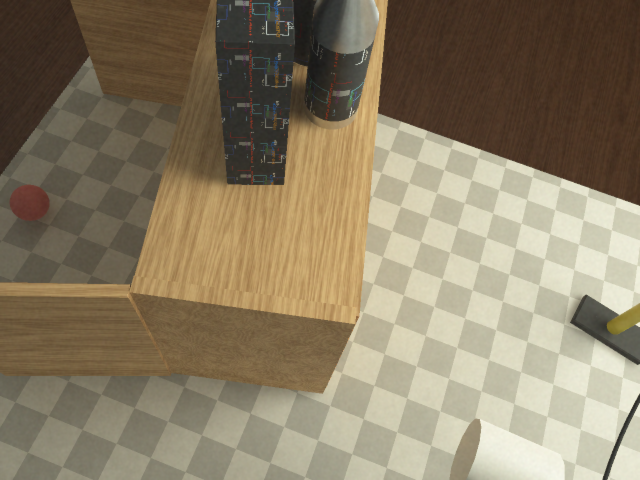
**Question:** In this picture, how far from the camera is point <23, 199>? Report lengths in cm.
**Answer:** 91.3 cm.

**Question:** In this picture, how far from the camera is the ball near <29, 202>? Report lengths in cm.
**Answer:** 91.5 cm.

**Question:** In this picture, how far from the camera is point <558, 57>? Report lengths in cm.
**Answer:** 250.6 cm.

